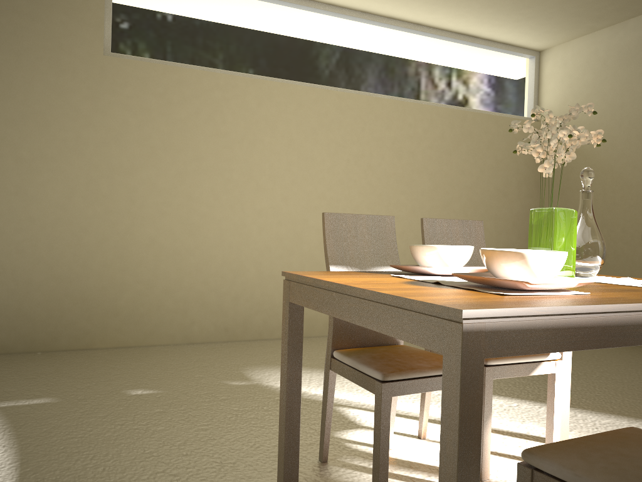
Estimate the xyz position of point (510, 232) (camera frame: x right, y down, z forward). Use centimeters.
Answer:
(200, -9, 588)

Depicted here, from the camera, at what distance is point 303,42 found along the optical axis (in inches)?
195

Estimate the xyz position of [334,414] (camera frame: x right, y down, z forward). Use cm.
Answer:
(7, 89, 286)

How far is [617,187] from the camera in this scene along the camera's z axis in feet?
17.1

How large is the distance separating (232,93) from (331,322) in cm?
292

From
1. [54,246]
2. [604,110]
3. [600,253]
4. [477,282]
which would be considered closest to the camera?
[477,282]

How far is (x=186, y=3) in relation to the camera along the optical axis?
4513 mm

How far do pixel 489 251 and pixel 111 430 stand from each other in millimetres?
1938

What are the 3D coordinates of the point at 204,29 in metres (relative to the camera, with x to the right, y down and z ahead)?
(-0.96, -1.74, 4.58)

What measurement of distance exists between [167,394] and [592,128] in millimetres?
4683

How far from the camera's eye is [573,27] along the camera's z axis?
5.38 metres

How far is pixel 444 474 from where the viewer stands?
45.1 inches

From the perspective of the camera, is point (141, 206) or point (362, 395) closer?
point (362, 395)

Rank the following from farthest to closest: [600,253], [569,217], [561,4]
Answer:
[561,4], [600,253], [569,217]

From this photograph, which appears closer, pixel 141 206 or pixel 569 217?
pixel 569 217

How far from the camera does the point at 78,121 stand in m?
4.10

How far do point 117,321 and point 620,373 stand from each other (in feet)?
12.2

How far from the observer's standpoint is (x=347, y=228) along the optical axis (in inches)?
91.4

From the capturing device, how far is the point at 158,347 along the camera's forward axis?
433cm

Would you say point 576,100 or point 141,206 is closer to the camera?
point 141,206

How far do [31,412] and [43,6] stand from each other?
286 cm

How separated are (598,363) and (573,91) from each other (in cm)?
290

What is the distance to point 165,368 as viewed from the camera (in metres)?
3.68
